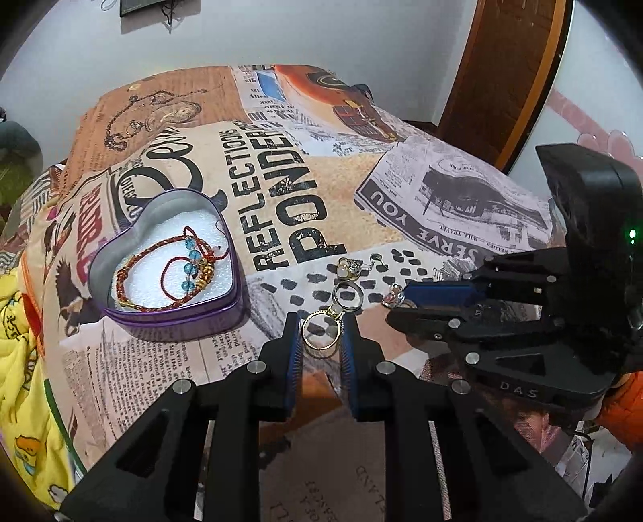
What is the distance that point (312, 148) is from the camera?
0.24m

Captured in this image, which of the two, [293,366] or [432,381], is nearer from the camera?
[293,366]

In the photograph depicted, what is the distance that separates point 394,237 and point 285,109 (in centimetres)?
40.8

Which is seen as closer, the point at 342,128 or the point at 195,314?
the point at 195,314

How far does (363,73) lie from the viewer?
1284mm

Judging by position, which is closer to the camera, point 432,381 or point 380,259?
point 432,381

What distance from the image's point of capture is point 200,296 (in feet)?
0.39

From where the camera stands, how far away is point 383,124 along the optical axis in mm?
475

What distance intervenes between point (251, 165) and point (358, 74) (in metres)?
1.59

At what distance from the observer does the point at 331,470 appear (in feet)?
0.29

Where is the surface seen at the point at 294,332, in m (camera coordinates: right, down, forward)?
(-0.012, 0.031, 0.102)

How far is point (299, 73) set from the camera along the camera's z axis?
556 millimetres

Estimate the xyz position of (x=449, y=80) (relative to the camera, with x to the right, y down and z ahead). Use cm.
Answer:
(106.7, -150.3, 146.0)

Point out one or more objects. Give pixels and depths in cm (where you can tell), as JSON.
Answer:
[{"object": "purple heart-shaped tin", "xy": [169, 257], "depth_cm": 13.0}, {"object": "small earring", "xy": [375, 259], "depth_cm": 19.3}, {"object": "newspaper-print bedspread", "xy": [281, 180], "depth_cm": 20.3}, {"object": "silver ring", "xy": [349, 296]}, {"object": "wooden door", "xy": [502, 80]}, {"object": "gold stone ring", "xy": [349, 268]}]

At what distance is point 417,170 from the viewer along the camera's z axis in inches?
10.51

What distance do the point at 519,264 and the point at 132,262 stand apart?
257 mm

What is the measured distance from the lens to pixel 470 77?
1280 millimetres

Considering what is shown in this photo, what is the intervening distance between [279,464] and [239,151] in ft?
0.81
